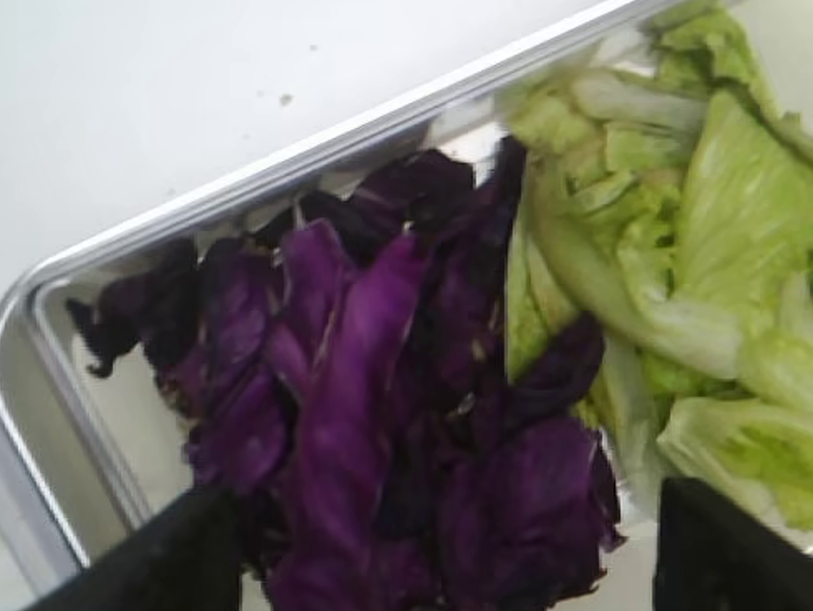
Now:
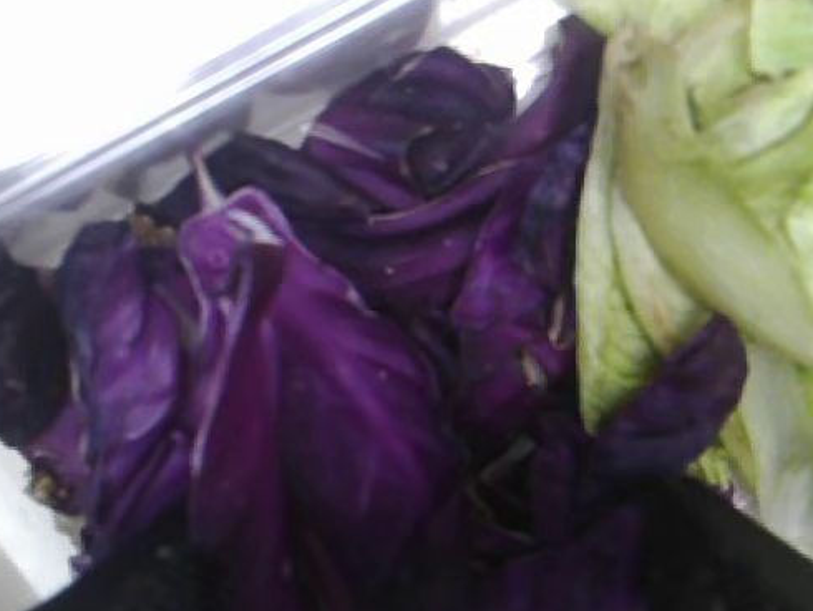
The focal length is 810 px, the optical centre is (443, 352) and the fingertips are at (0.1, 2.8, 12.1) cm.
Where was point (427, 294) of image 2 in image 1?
[416, 292]
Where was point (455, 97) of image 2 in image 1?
[439, 177]
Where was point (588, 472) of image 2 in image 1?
[508, 411]
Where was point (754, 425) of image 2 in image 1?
[611, 389]
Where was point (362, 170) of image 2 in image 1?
[383, 215]
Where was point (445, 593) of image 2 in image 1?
[413, 479]
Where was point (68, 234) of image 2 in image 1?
[208, 244]
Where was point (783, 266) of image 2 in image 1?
[616, 277]
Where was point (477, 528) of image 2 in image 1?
[437, 442]
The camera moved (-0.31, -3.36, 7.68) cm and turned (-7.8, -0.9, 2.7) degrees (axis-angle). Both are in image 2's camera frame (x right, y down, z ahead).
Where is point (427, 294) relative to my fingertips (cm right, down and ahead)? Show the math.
In image 1: (416, 292)
Lens distortion: small
Corrected for the turn = (416, 292) rotated by (7.8, 0.9, -2.7) degrees = (423, 180)
Disparity in y = 180 - 294 = -114 px
Pixels from centre = 180 - 352 = -172 px
Depth = (focal length · move down - pixels from centre · move ahead) / disparity = (810 · (-3.36) - (-172) · 7.68) / (-114) = (-2721.6 - (-1320.96)) / (-114) = -1400.64 / (-114) = 12.3 cm
Right of the camera = (x - centre x) · depth / focal length = (427 - 443) · 12.3 / 810 = -0.2 cm
Down from the camera = (y - centre y) · depth / focal length = (294 - 352) · 12.3 / 810 = -0.9 cm
From the fingertips = (right, down, depth) - fingertips = (-0.2, -0.9, 12.3) - (0.1, 2.8, 12.1) = (-0.3, -3.7, 0.2) cm
Is that point where the fingertips would close? no
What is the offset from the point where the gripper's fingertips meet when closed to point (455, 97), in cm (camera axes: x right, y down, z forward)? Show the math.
In image 1: (439, 177)
Lens distortion: small
Corrected for the turn = (439, 177) rotated by (7.8, 0.9, -2.7) degrees = (441, 57)
Disparity in y = 57 - 97 = -40 px
Pixels from centre = 57 - 352 = -295 px
Depth = (focal length · move down - pixels from centre · move ahead) / disparity = (810 · (-3.36) - (-295) · 7.68) / (-40) = (-2721.6 - (-2265.6)) / (-40) = -456 / (-40) = 11.4 cm
Right of the camera = (x - centre x) · depth / focal length = (455 - 443) · 11.4 / 810 = 0.2 cm
Down from the camera = (y - centre y) · depth / focal length = (97 - 352) · 11.4 / 810 = -3.6 cm
From the fingertips = (right, down, depth) - fingertips = (0.2, -3.6, 11.4) - (0.1, 2.8, 12.1) = (0.1, -6.4, -0.7) cm
Is that point where the fingertips would close? no
